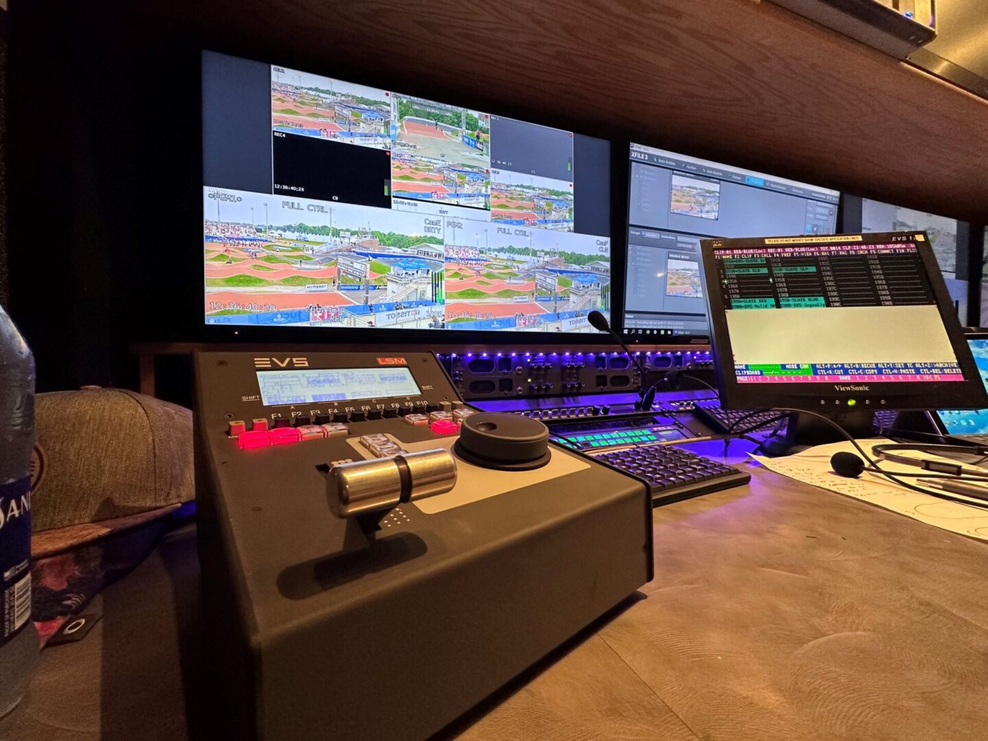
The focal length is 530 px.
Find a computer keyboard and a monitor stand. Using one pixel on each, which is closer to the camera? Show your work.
Computer keyboard: at (674, 471), depth ≈ 58.1 cm
Monitor stand: at (817, 431), depth ≈ 76.7 cm
Compare the depths: 58.1 < 76.7
Closer: computer keyboard
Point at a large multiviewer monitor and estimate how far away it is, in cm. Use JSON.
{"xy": [392, 210], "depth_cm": 76.2}
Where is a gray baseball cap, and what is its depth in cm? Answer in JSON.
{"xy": [106, 464], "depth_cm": 45.0}
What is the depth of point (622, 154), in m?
0.949
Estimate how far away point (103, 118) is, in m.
0.671
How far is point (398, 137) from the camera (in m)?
0.769
